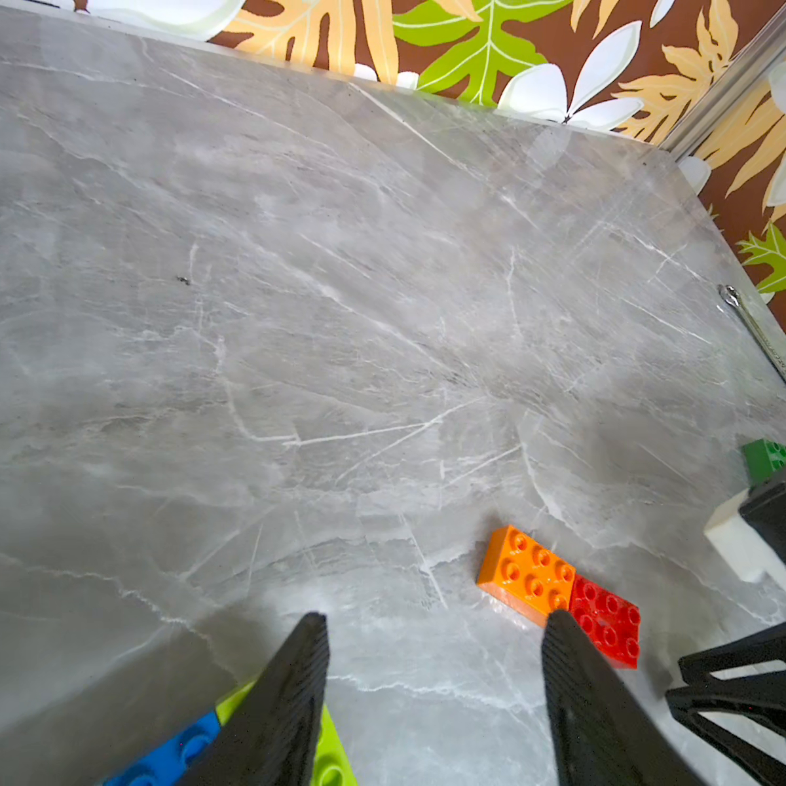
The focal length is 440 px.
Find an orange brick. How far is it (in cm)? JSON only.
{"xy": [527, 577], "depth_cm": 24.1}
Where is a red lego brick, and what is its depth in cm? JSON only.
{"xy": [606, 615], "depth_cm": 25.1}
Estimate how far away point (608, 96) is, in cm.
56.5
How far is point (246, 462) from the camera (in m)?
0.222
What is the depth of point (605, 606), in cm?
25.2
